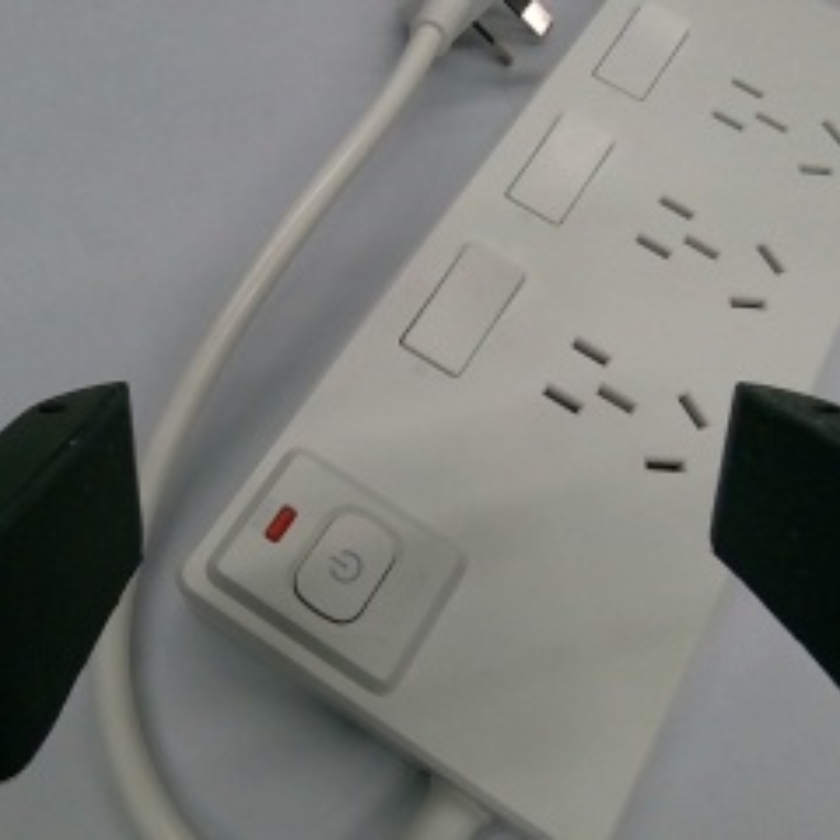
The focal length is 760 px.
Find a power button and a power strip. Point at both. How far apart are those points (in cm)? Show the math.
Power button: at (348, 558), depth ~ 13.2 cm
Power strip: at (453, 551), depth ~ 13.6 cm
Offset across the image ~ 1.9 cm
Depth offset = 13.6 - 13.2 = 0.4 cm
Distance = sqrt(offset across the image**2 + depth offset**2) = sqrt(1.9**2 + 0.4**2) = 1.9 cm
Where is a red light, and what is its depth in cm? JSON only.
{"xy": [281, 519], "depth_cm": 13.4}
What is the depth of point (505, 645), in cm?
13.2
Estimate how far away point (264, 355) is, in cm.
17.4
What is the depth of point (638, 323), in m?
0.16
